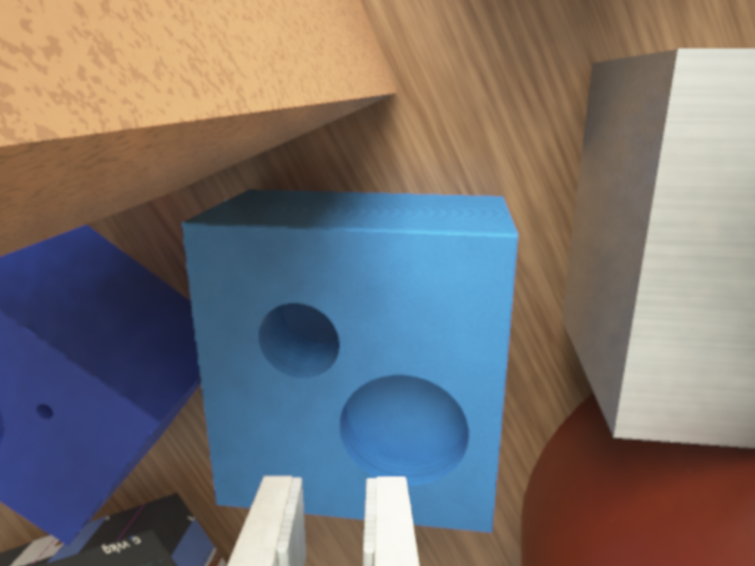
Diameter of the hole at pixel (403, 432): 4 centimetres
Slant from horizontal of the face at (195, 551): 90°
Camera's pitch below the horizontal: 68°
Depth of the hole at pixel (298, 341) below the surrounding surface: 2 centimetres
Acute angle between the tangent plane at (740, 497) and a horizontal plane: 89°
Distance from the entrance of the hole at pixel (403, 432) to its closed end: 1 centimetre
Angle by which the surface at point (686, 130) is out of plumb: 90°
